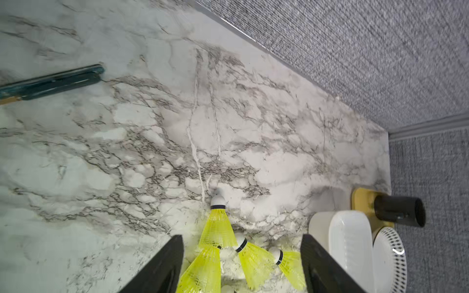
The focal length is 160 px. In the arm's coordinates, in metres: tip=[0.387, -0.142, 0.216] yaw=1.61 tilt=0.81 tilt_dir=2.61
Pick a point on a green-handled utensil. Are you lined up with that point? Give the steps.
Green-handled utensil: pixel (50, 83)
Going straight down, the gripper lands at: (178, 203)
Error right in the picture: about -0.166 m
Error up in the picture: about 0.150 m
Picture right, in the arm's axes = (cos(yaw), sin(yaw)) = (cos(1.61), sin(1.61)) = (-0.039, 0.999)
Picture up, in the arm's axes = (-sin(yaw), cos(yaw)) = (-0.999, -0.039)
Move = error right * picture right + error up * picture up = -0.166 * (-0.039, 0.999) + 0.150 * (-0.999, -0.039) = (-0.143, -0.172) m
Target = tip + move = (0.387, -0.142) + (-0.143, -0.172) = (0.244, -0.314) m
Length of the move = sqrt((-0.143)^2 + (-0.172)^2) = 0.224 m
Lined up (within 0.02 m)? 0.224 >= 0.02, so no
